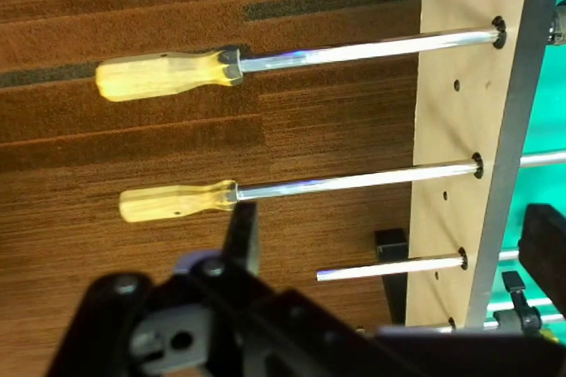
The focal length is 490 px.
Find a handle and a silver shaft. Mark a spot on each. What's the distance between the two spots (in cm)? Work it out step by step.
Handle: pixel (178, 200), depth ≈ 52.1 cm
Silver shaft: pixel (442, 262), depth ≈ 63.9 cm
Offset in the image plane ≈ 32.8 cm
Depth offset = 63.9 − 52.1 = 11.8 cm
Distance = √(offset in the image plane² + depth offset²) = √(32.8² + 11.8²) = 34.9 cm
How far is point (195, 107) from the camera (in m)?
1.380
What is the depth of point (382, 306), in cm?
195.4
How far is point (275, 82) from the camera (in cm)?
134.7
